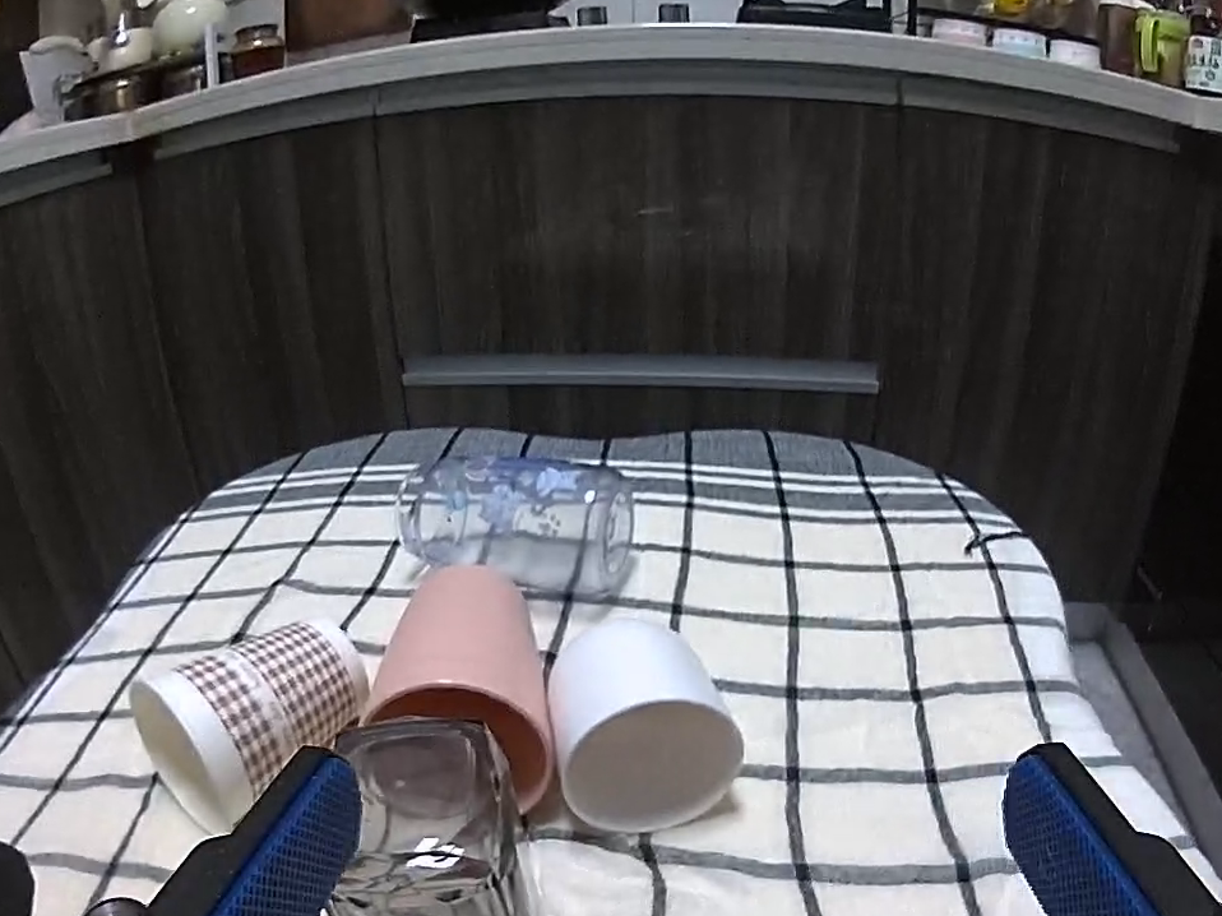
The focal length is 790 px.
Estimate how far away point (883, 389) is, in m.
0.913
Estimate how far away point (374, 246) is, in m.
0.849
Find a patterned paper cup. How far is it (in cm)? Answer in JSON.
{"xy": [220, 720], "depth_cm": 25.2}
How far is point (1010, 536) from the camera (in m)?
0.473
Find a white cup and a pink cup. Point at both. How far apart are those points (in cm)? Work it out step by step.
White cup: pixel (644, 731), depth: about 26.5 cm
Pink cup: pixel (461, 656), depth: about 27.3 cm
Offset in the image plane: about 7.1 cm
Depth offset = 27.3 - 26.5 = 0.8 cm
Distance = sqrt(offset in the image plane^2 + depth offset^2) = sqrt(7.1^2 + 0.8^2) = 7.1 cm
